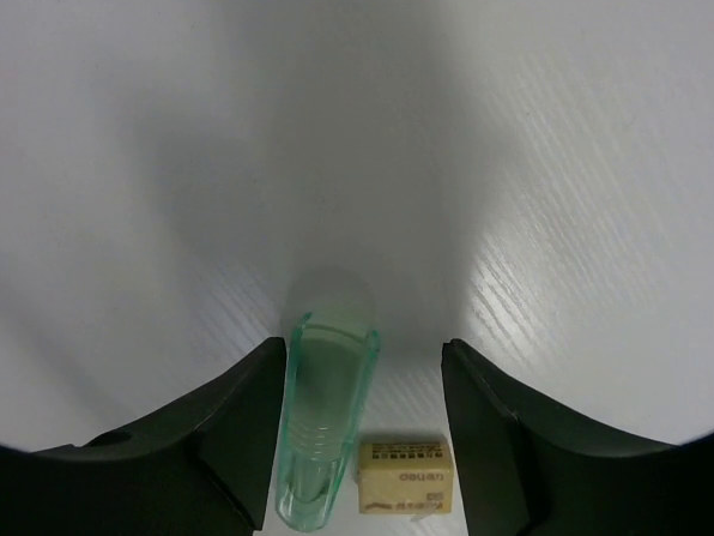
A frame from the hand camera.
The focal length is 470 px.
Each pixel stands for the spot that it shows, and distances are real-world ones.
Q: how far between the point at (561,279) and the point at (361,178)
A: About 0.070 m, straight-line.
Q: Nearer to camera: the point at (526,260), or the point at (540,420)?
A: The point at (540,420) is the nearer one.
Q: Give me the range from the camera to the point at (361,178).
A: 0.138 m.
Q: From the camera's point of view, is the point at (461,439) or the point at (561,279) farther away?
A: The point at (561,279), it's more distant.
Q: From the camera, how far is the point at (95,345)?
A: Roughly 0.158 m.
